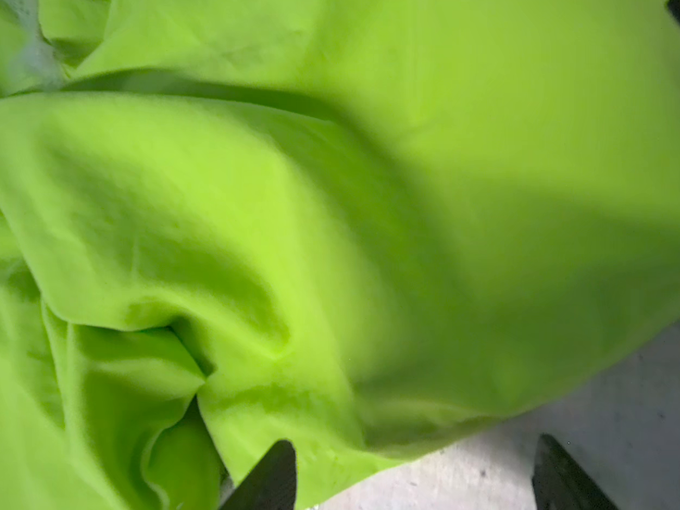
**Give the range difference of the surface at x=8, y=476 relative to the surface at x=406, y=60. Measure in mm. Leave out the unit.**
66

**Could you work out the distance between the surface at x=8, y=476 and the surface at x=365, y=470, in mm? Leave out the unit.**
155

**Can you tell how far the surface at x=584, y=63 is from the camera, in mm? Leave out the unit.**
89

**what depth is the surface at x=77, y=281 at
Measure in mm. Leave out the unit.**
137

